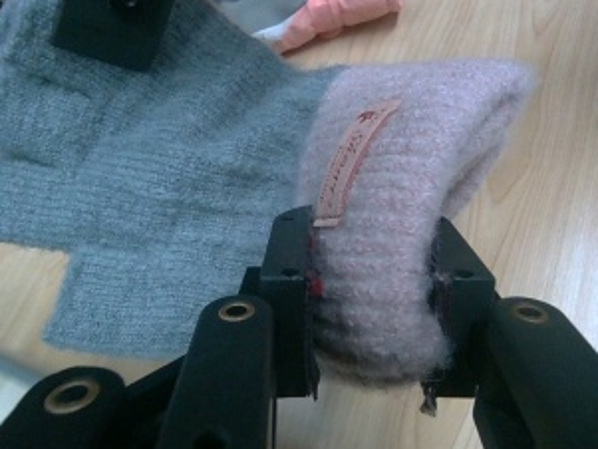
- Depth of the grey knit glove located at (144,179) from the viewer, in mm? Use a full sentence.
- The estimated depth of the grey knit glove located at (144,179) from the camera is 111 mm.
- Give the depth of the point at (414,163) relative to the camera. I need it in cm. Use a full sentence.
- The depth of the point at (414,163) is 9.2 cm.
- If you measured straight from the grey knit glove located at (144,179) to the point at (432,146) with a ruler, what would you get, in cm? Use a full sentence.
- The point at (432,146) lies at a distance from the grey knit glove located at (144,179) of about 7.1 cm.
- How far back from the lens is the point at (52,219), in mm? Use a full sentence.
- The point at (52,219) appears at a camera distance of 125 mm.
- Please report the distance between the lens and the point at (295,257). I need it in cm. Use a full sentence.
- The camera sees the point at (295,257) at a depth of 8.2 cm.
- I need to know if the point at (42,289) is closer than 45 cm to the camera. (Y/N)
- Y
